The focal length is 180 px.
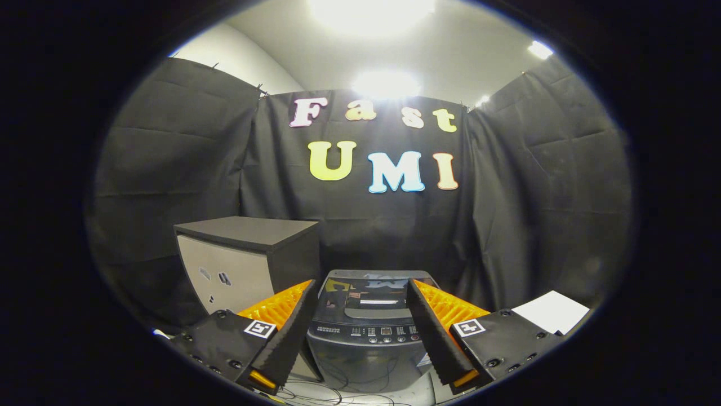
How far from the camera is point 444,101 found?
1242 millimetres

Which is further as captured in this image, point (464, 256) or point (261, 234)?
point (464, 256)

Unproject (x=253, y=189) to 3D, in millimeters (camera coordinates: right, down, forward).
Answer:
(-733, -160, 1045)

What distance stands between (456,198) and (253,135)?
5.036 feet

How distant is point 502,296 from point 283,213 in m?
1.469

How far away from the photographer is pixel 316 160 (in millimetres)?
1165

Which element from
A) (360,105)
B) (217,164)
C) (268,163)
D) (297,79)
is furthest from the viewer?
(297,79)

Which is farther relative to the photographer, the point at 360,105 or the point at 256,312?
the point at 360,105

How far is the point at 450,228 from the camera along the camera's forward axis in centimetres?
117.7

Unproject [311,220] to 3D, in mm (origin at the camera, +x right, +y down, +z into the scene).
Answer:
(-340, 70, 1131)

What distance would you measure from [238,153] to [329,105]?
0.793 metres

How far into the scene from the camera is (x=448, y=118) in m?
1.225

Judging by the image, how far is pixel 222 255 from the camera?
285mm

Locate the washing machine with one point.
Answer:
[369, 332]

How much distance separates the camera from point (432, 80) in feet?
6.741

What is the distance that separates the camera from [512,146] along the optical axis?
0.824m

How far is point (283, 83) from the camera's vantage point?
1.639 m

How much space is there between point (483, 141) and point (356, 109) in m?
1.002
